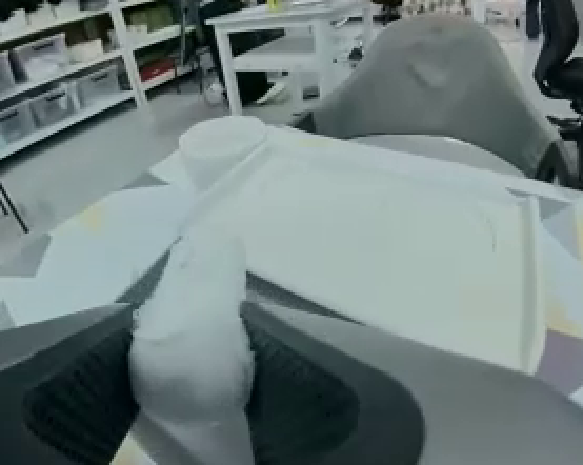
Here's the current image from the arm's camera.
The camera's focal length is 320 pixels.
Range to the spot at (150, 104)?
Roughly 274 cm.
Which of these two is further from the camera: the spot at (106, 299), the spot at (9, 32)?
The spot at (9, 32).
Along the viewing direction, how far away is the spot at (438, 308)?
That's 20 cm.
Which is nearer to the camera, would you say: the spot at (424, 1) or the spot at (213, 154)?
Looks like the spot at (213, 154).
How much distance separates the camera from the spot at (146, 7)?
Roughly 247 cm.
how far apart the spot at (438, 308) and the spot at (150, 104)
My estimate is 320 cm.
